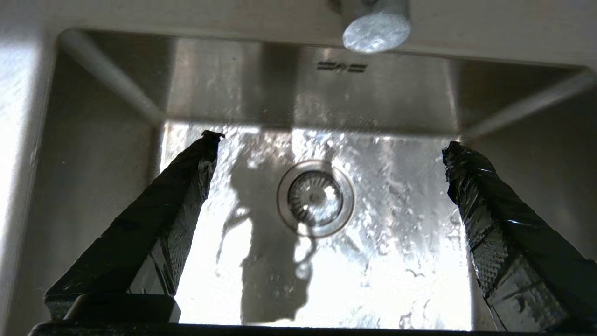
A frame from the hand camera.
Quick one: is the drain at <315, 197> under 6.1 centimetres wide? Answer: no
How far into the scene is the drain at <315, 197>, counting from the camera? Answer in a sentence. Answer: The drain at <315, 197> appears at a camera distance of 45.5 centimetres.
